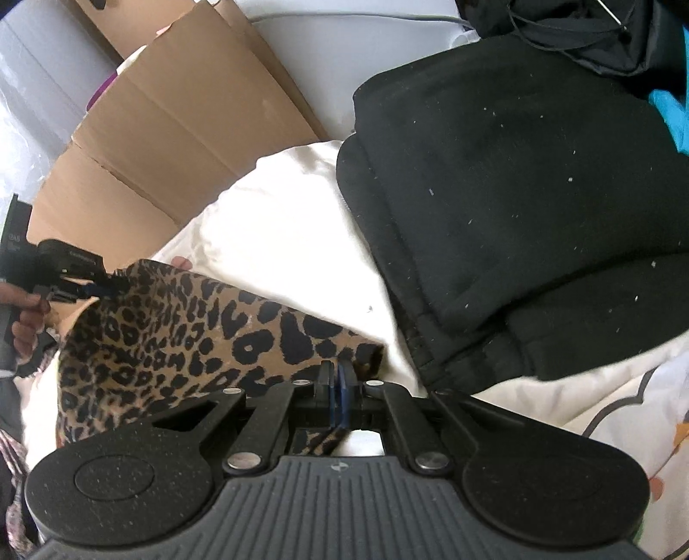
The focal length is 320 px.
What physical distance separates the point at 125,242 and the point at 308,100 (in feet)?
1.116

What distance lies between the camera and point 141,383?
23.1cm

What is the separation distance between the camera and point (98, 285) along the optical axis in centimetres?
27.0

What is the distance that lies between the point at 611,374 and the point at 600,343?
0.017 meters

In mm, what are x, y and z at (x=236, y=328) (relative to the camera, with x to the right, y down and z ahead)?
(-75, 22, 203)

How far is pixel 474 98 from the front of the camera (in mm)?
180

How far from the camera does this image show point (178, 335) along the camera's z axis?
237 mm

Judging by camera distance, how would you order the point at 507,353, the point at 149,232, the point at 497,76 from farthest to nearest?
the point at 149,232, the point at 497,76, the point at 507,353

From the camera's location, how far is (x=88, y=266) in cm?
25.8

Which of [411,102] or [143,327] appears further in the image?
[143,327]

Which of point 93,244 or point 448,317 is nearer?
point 448,317

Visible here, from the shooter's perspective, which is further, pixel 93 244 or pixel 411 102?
pixel 93 244

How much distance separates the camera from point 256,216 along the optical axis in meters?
0.267

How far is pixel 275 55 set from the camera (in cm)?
23.2

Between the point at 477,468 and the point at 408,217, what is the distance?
0.473 ft

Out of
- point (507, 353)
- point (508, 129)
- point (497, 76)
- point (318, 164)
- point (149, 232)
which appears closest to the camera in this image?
point (507, 353)

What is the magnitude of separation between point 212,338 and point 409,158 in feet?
0.599

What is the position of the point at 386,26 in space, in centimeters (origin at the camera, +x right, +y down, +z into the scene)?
(3.7, -26.5, 23.0)

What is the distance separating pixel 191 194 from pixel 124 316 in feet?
0.557

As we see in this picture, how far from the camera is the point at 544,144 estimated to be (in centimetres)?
14.0

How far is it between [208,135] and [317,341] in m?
0.265

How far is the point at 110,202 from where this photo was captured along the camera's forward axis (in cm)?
33.0

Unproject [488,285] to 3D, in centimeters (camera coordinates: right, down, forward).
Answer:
(6.0, -0.4, 12.7)
